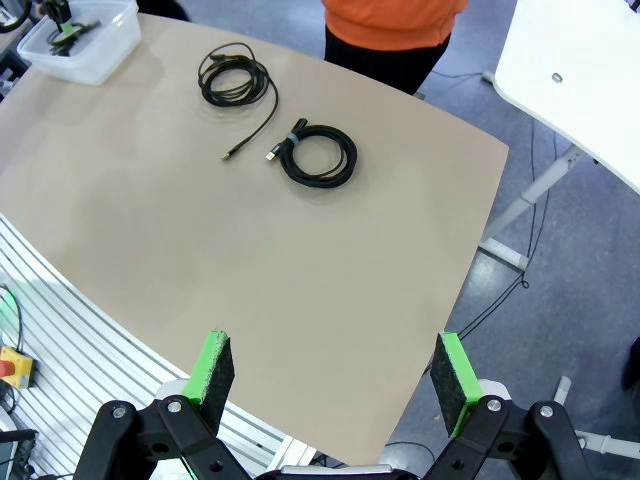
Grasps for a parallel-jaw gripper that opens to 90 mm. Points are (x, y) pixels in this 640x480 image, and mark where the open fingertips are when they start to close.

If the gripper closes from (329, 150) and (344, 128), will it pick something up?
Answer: Yes

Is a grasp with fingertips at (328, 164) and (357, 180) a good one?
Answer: Yes

